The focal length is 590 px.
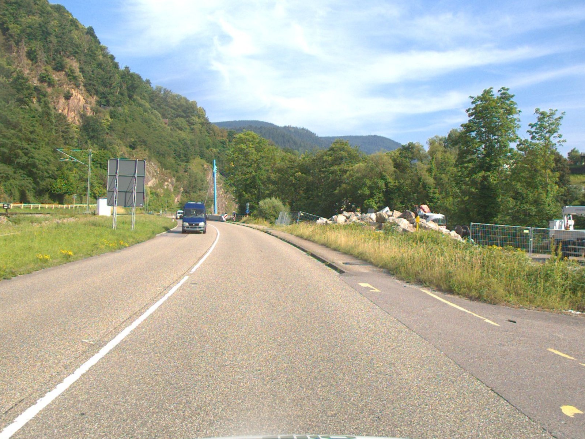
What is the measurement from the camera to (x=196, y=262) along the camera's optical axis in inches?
773

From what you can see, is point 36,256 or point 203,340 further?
point 36,256

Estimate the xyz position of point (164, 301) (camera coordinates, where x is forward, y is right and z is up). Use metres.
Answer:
(10.88, -2.37, -1.44)

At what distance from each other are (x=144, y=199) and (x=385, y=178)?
41.1m

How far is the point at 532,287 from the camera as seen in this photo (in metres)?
12.6

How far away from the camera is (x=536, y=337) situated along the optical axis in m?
8.59

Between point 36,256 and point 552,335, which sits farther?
point 36,256

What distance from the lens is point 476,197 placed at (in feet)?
195

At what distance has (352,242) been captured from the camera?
80.1ft

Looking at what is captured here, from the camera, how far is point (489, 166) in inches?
2305

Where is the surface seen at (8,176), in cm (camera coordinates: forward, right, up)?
(7698, -3748, 537)

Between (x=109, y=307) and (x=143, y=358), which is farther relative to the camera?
(x=109, y=307)

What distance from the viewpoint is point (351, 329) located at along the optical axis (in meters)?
8.27

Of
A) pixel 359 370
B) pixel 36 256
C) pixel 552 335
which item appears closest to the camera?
pixel 359 370

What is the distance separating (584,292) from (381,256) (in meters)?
6.85

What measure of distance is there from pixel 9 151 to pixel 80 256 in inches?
2555

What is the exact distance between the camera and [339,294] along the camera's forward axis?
1207 cm

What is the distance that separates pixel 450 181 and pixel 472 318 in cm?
6451

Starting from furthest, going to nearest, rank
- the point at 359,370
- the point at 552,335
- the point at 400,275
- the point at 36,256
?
the point at 36,256
the point at 400,275
the point at 552,335
the point at 359,370

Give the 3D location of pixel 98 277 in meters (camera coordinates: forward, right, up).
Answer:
(14.59, -4.83, -1.38)

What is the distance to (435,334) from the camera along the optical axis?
793 centimetres

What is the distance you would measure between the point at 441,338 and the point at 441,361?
1.28m

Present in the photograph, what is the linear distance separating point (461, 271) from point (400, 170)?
68.0 metres
